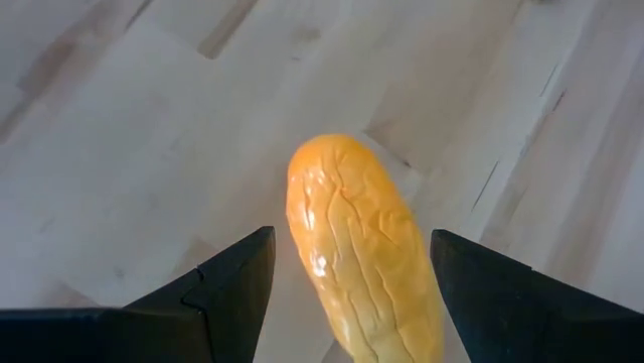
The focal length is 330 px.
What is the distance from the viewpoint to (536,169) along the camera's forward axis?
0.20 metres

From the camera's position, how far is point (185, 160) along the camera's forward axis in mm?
163

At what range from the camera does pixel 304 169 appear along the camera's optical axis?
0.13 meters

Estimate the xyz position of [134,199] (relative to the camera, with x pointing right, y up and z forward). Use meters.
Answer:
(-0.093, -0.007, 0.157)

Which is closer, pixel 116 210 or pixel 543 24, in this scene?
pixel 116 210

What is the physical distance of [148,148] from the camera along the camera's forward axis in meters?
0.16

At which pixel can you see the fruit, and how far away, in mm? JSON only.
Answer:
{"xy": [357, 237], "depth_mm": 121}

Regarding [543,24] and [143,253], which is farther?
[543,24]

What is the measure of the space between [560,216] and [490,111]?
3.03 inches

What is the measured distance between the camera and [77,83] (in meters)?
0.16

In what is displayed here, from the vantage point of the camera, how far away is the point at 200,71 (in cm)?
16.9

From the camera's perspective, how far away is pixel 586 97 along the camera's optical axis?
0.685 feet

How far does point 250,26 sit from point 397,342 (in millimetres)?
169

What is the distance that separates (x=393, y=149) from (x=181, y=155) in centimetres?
11.3

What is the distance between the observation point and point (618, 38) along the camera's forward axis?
0.716 ft

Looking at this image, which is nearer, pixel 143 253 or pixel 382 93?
pixel 143 253

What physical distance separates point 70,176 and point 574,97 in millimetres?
291

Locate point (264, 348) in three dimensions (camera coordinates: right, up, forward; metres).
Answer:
(-0.030, -0.081, 0.160)
